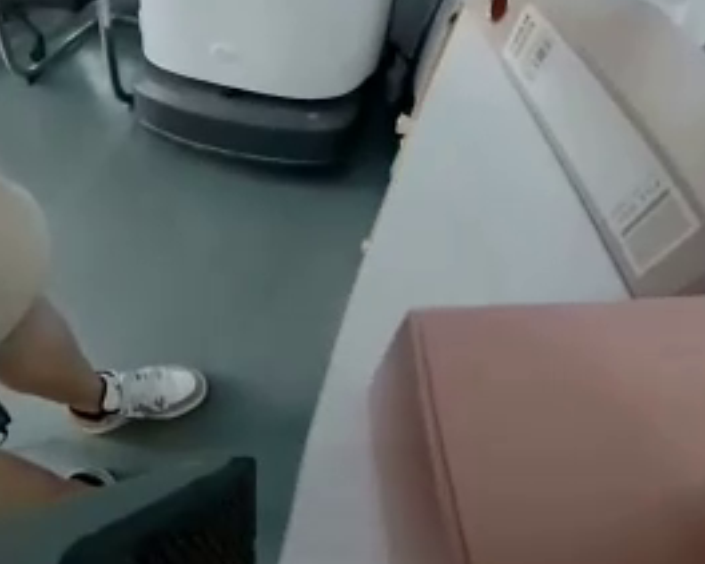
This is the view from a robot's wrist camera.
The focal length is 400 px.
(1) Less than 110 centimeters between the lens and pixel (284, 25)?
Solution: Yes.
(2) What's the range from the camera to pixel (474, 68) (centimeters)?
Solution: 24.2 centimeters.
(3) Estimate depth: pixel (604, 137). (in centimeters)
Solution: 17.1 centimeters.
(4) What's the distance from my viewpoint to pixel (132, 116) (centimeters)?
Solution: 121.9 centimeters.
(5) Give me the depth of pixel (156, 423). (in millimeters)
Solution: 847 millimeters.
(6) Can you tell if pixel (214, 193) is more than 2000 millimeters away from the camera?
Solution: No.
